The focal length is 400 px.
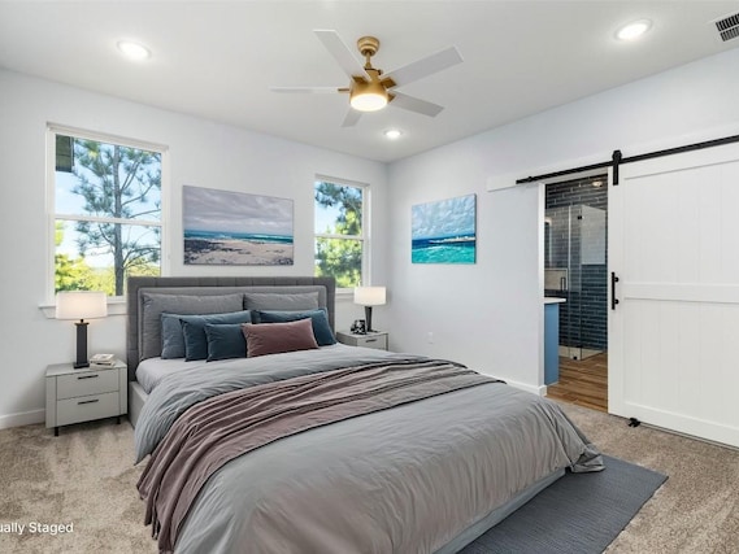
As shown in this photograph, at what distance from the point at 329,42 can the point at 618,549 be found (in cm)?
276

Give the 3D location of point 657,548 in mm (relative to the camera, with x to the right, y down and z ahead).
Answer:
(1288, 1213, 1803)

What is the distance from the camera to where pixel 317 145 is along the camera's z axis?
4.88 meters

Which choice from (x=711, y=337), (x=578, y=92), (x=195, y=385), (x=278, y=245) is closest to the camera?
(x=195, y=385)

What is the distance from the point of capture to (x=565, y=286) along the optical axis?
6.09m

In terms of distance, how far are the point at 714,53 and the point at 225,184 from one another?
166 inches

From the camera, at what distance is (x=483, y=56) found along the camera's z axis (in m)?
2.89

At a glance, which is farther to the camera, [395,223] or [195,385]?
[395,223]

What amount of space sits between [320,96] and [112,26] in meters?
1.53

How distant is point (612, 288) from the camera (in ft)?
11.2

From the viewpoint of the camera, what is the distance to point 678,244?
3045 mm

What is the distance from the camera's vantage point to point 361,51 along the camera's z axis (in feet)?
9.02

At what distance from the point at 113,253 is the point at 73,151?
926 millimetres

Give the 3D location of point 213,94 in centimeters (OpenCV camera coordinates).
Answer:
(-135, -158, 349)

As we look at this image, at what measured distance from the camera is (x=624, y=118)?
131 inches

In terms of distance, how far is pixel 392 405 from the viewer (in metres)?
2.03

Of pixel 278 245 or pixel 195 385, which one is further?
pixel 278 245

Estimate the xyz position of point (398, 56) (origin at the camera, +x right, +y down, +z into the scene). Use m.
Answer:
(0.20, -1.58, 2.89)

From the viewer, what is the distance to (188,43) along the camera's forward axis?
2.73m

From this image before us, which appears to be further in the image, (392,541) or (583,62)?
(583,62)

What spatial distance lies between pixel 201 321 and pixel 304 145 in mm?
2498

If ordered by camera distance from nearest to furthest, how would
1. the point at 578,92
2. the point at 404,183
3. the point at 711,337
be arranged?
1. the point at 711,337
2. the point at 578,92
3. the point at 404,183

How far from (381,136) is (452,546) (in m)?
3.95
